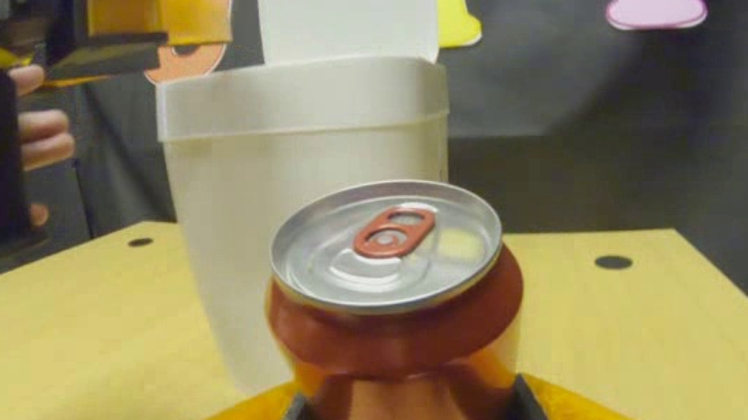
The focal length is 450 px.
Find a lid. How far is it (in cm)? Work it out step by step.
Pixel: (388, 245)
Endpoints: (272, 247), (499, 247)
Apparent size = 499 − 272 = 227 px
Actual size ≈ 5.1 cm
Distance from the camera = focal length × actual size / apparent size = 450 × 5.1 / 227 = 10.1 cm
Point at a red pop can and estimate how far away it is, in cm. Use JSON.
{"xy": [393, 301], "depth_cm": 8.1}
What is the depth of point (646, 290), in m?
0.479
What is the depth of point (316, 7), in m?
0.429
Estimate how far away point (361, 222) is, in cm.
10.7
